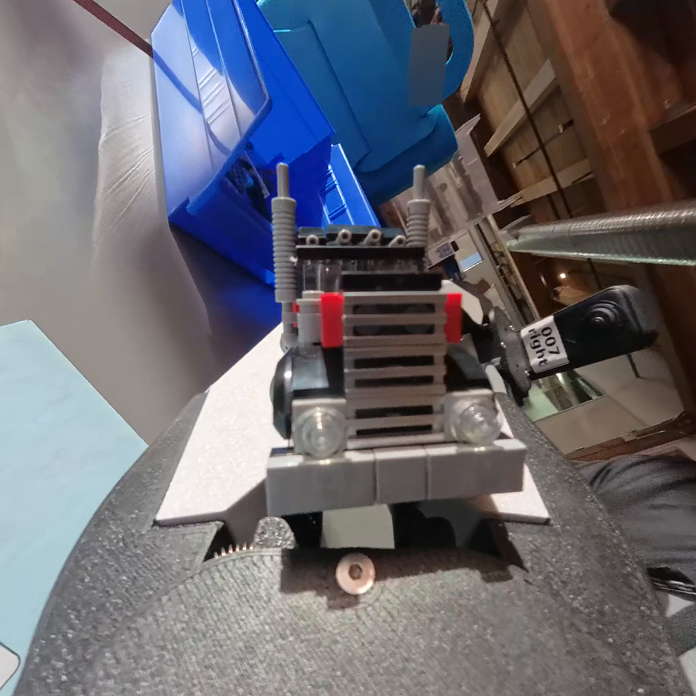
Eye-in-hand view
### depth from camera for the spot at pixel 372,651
That's 4.1 centimetres.

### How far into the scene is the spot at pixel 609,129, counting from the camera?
Approximately 295.3 centimetres.

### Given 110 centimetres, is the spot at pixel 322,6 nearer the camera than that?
yes

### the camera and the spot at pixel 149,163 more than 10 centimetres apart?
yes

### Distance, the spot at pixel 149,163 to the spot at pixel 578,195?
I get 581.7 centimetres.

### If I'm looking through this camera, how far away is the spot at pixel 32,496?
9.8 centimetres from the camera.

